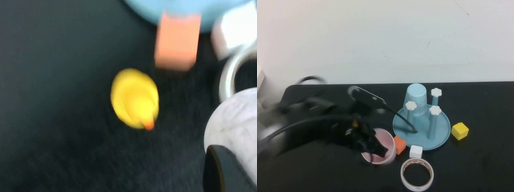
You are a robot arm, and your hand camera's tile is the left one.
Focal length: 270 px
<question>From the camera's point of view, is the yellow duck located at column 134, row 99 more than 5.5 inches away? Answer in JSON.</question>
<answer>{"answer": true}</answer>
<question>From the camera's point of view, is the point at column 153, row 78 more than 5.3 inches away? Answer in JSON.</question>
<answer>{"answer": true}</answer>
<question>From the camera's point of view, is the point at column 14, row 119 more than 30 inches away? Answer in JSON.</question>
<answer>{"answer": false}</answer>
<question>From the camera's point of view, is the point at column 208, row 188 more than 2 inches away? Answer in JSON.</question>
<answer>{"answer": true}</answer>
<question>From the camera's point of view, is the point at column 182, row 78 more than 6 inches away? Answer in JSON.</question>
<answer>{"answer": true}</answer>
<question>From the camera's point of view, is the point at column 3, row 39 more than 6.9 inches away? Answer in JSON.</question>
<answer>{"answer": true}</answer>
